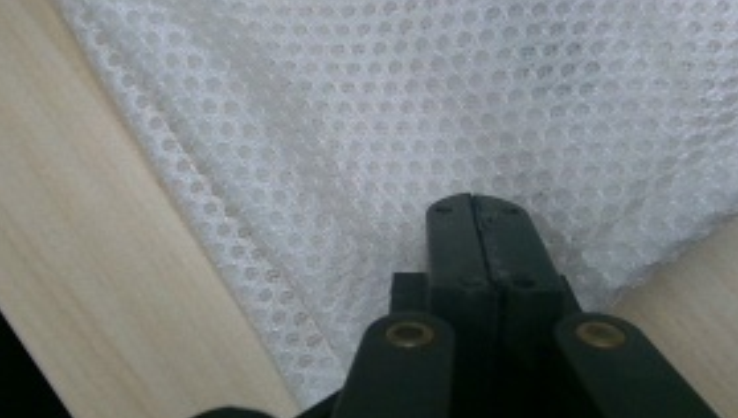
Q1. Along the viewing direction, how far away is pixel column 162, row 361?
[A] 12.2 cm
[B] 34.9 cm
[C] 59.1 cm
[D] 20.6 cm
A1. A

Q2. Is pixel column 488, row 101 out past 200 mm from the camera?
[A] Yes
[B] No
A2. B

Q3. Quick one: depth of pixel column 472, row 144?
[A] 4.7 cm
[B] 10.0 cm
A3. B

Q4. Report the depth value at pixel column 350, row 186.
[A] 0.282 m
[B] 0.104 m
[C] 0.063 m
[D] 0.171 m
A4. B

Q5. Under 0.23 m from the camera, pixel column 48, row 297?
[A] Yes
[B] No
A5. A

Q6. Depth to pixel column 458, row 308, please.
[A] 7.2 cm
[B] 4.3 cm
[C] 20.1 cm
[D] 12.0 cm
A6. A

